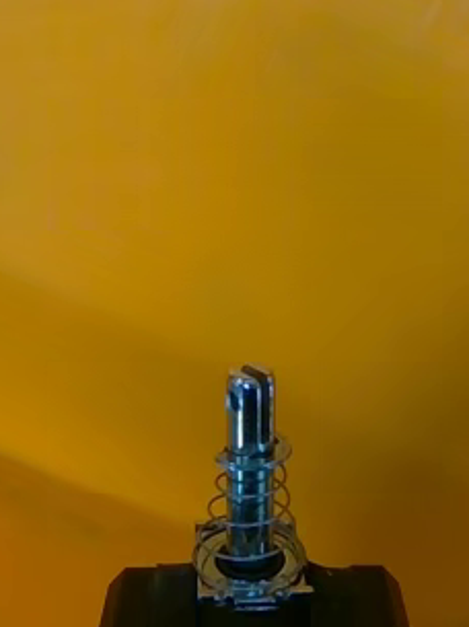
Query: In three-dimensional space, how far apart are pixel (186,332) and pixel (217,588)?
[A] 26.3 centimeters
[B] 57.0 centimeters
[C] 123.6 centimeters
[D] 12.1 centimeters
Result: [D] 12.1 centimeters
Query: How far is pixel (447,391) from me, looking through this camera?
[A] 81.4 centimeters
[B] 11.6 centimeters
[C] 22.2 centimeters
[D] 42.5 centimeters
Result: [C] 22.2 centimeters
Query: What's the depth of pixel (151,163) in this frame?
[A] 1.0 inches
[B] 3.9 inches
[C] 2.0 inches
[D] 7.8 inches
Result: [D] 7.8 inches
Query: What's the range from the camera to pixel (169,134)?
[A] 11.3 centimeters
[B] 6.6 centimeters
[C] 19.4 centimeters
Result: [C] 19.4 centimeters
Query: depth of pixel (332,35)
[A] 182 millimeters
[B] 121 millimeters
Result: [A] 182 millimeters
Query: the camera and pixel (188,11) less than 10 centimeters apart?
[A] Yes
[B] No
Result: [B] No
